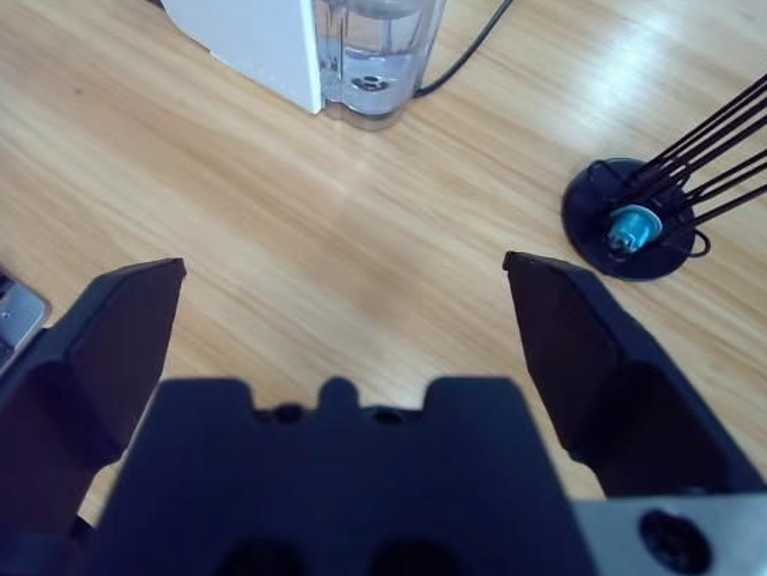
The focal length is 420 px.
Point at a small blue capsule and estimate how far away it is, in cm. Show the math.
Location: (631, 227)
Opposite edges: (617, 208), (643, 247)
Size in pixels = sqrt((643 - 617)**2 + (247 - 208)**2) = 47 px
Physical size ~ 3.5 cm
Depth = focal length * physical size / size in pixels = 420 * 3.5 / 47 = 31.3 cm
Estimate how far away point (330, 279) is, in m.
0.353
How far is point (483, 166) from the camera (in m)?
0.375
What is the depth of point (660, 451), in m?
0.068
